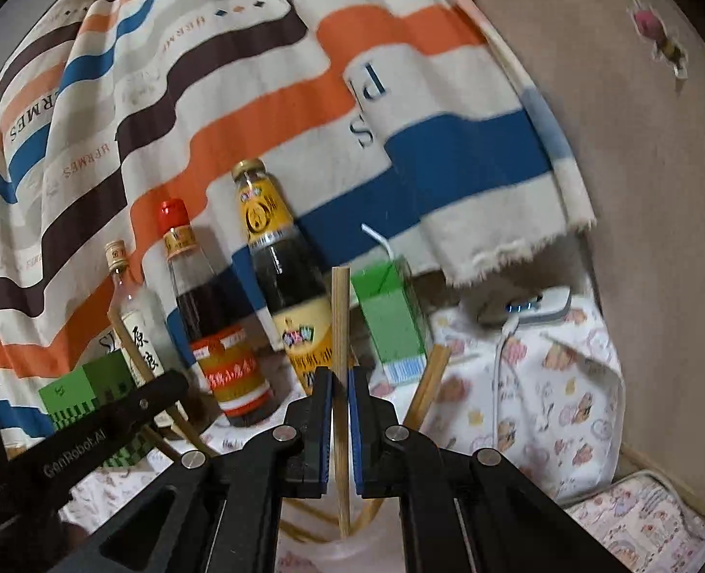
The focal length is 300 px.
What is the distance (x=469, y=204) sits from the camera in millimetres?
186

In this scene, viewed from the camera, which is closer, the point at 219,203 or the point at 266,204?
the point at 266,204

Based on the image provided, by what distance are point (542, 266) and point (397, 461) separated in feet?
1.01

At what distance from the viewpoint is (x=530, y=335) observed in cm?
23.2

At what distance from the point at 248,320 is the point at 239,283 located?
0.04 m

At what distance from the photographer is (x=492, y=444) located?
23.6 centimetres

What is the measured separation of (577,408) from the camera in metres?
0.23

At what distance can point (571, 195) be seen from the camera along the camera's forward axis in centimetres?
18.6

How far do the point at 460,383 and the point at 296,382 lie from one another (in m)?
0.20

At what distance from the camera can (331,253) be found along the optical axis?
304mm

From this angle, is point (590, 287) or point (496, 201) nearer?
point (496, 201)

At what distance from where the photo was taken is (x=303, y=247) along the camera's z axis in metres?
0.26

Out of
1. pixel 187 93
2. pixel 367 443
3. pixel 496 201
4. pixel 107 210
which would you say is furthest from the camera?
pixel 107 210

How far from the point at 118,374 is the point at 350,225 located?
33.1 cm

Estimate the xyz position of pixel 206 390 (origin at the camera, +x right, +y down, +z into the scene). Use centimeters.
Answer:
(-17.9, 12.7, 31.8)

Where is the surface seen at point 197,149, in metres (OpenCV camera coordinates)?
(-0.166, -0.151, 0.266)

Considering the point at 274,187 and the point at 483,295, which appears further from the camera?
the point at 483,295

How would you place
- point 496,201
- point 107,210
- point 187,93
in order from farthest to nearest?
point 107,210
point 187,93
point 496,201

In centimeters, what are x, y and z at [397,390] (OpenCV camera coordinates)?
(4.0, 9.0, 24.7)

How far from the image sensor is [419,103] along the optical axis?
182 mm

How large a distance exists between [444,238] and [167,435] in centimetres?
37.3

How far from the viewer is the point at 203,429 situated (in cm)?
29.0

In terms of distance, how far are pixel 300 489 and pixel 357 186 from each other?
276 mm
